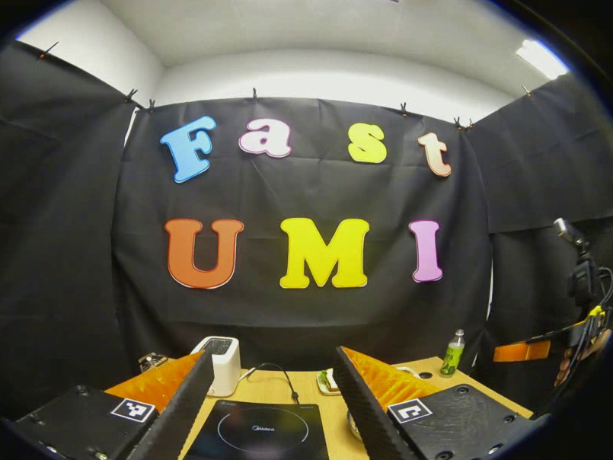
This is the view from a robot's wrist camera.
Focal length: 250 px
- Which is farther from the spot the photo was taken from, point (434, 120) or point (96, 176)?
= point (434, 120)
- Estimate the camera's range to point (151, 158). Answer in inches. Leave out the unit.
= 33.5
- What distance separates point (168, 155) from point (151, 158) in inches? Leave out the unit.
= 3.0
- Work out which of point (280, 178) and point (220, 80) is closer to the camera.
= point (280, 178)
- What's the distance between point (280, 178) and point (434, 120) in inches? Leave out the unit.
= 39.2
- what is distance of point (332, 195) to the camera
Answer in inches. Leave out the unit.
= 37.6
- Find the distance between point (168, 155) and the camera. Answer in inches. Leave out the unit.
= 34.9
